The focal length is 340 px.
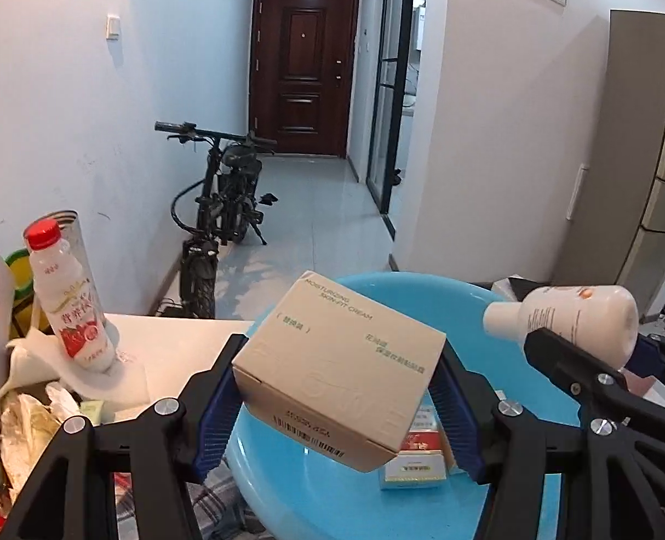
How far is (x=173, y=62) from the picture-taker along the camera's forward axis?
1.331 metres

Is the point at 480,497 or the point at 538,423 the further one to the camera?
the point at 480,497

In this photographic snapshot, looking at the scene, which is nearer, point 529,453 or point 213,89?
point 529,453

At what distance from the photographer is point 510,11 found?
970 mm

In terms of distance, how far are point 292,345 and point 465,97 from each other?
1.456 metres

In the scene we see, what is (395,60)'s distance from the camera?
2072 mm

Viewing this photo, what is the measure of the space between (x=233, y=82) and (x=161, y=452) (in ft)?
10.593

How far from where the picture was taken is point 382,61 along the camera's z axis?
237.3 centimetres

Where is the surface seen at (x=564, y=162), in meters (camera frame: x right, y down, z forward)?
(1.194, -0.538, 1.364)

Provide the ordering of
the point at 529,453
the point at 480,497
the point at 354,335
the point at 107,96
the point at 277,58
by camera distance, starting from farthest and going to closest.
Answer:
the point at 277,58, the point at 107,96, the point at 480,497, the point at 354,335, the point at 529,453

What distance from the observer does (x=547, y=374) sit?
0.118 metres

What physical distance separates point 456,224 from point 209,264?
1126 mm

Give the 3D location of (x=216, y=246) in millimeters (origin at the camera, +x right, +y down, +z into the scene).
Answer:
(-437, -87, 1210)

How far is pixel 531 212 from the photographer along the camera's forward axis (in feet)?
4.969

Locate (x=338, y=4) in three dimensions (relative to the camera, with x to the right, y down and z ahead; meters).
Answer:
(0.064, -2.909, 2.847)

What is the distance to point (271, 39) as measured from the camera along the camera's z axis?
3.031 metres

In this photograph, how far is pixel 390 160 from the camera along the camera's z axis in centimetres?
240.1

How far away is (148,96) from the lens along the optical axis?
1173mm

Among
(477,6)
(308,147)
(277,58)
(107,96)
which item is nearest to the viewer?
(107,96)

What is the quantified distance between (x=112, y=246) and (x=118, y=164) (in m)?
0.313

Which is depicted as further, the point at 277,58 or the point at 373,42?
the point at 277,58

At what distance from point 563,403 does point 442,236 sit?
140.7cm

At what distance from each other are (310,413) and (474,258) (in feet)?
5.702
